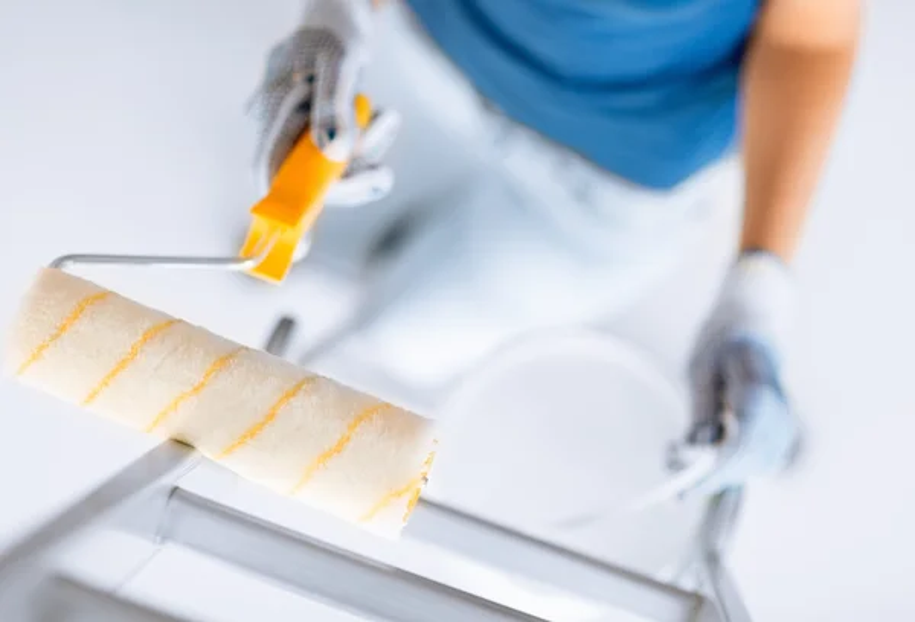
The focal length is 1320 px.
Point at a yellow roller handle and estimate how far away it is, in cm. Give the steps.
Location: (295, 201)
Endpoints: (252, 273), (357, 95)
Size in the image = √((357 − 252)² + (273 − 95)²) = 207 px
Physical size ≈ 12.6 cm
Depth = focal length × physical size / size in the image = 1320 × 12.6 / 207 = 80.3 cm
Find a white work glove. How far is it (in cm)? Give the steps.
Location: (743, 380)
Endpoints: (728, 487), (758, 255)
Size in the image = √((758 − 728)² + (487 − 255)²) = 234 px
Physical size ≈ 18.5 cm
Depth = focal length × physical size / size in the image = 1320 × 18.5 / 234 = 104.4 cm
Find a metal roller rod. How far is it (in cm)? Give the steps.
Location: (166, 261)
Endpoints: (49, 264), (269, 253)
Size in the image = √((269 − 49)² + (264 − 253)²) = 220 px
Physical size ≈ 12.6 cm
Depth = focal length × physical size / size in the image = 1320 × 12.6 / 220 = 75.6 cm
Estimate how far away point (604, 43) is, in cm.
109.6
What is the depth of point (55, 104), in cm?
140.6
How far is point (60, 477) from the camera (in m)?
1.216
